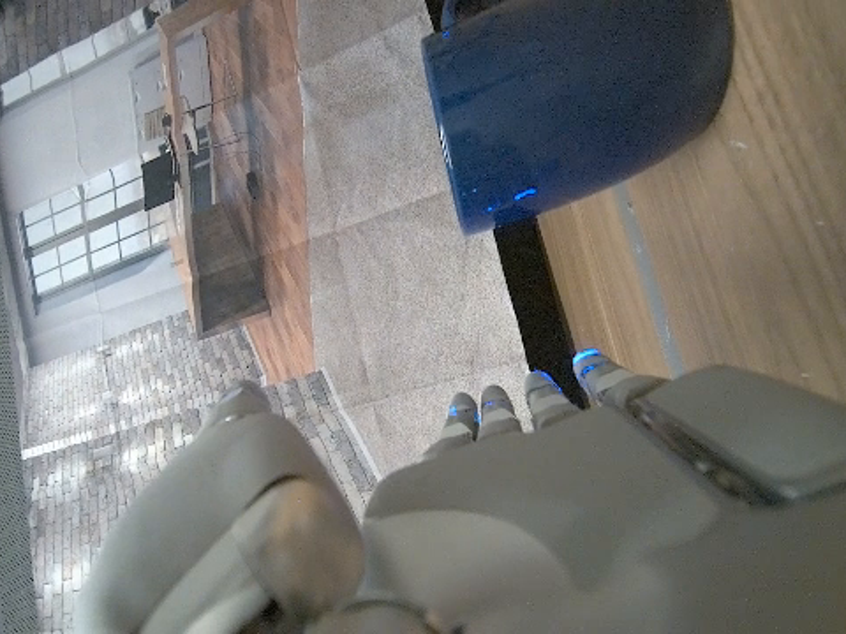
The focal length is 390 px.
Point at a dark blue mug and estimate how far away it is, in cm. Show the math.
Position in the image: (580, 97)
Edge pixels: (440, 130), (732, 57)
Span in pixels = sqrt((732 - 440)**2 + (130 - 57)**2) = 301 px
True span ~ 10.6 cm
Distance = focal length * true span / span in pixels = 390 * 10.6 / 301 = 13.7 cm
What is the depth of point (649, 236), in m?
0.229
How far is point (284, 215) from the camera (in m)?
0.549
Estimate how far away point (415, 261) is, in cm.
49.8
